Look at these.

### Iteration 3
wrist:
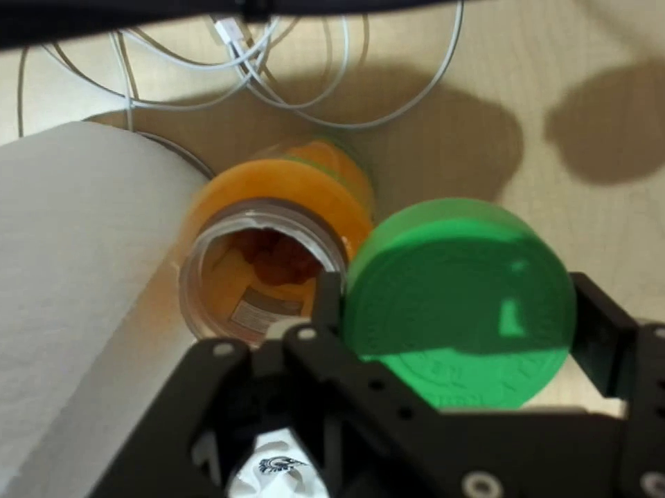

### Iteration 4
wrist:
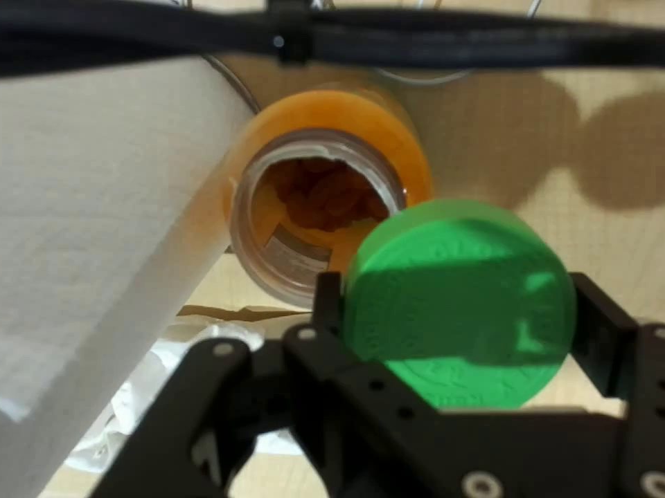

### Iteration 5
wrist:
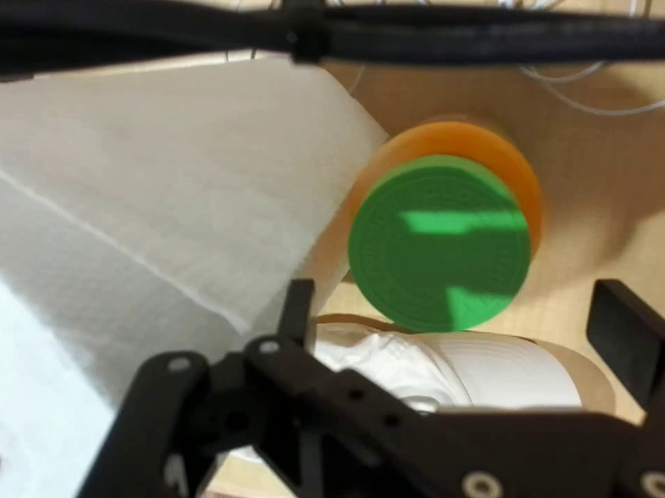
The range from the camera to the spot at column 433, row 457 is seven centimetres.
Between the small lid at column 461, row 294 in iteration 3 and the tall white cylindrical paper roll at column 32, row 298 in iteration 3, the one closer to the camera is the small lid.
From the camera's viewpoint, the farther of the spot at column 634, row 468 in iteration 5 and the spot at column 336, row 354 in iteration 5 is the spot at column 336, row 354 in iteration 5.
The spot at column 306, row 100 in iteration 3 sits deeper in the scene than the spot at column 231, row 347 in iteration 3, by twenty-three centimetres.
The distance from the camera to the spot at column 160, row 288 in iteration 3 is twenty-two centimetres.
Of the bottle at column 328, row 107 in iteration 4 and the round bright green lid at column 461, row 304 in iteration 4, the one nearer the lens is the round bright green lid.
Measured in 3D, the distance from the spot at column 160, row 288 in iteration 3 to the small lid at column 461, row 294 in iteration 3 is thirteen centimetres.
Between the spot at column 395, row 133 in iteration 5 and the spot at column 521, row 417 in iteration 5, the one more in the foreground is the spot at column 521, row 417 in iteration 5.
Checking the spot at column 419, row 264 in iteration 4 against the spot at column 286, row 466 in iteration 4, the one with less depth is the spot at column 419, row 264 in iteration 4.
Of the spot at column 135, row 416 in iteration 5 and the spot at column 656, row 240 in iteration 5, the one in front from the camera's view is the spot at column 135, row 416 in iteration 5.
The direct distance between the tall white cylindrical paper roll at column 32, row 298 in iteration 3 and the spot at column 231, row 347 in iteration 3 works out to nine centimetres.
